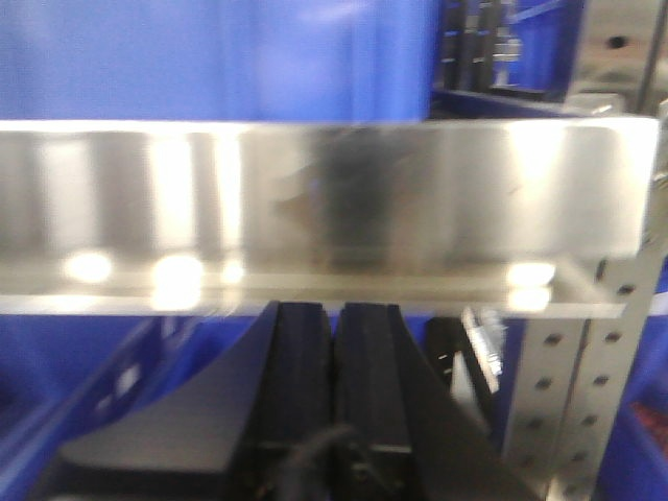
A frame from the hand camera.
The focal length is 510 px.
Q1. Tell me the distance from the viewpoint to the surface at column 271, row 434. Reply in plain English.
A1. The surface at column 271, row 434 appears at a camera distance of 0.073 metres.

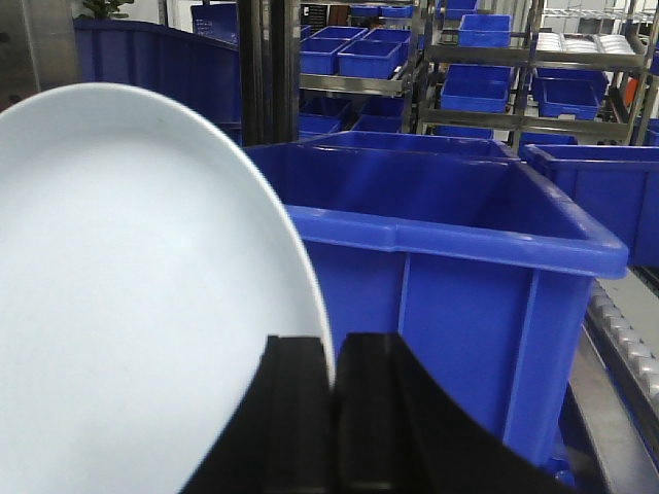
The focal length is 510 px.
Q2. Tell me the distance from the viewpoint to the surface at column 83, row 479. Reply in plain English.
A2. The surface at column 83, row 479 appears at a camera distance of 0.165 metres.

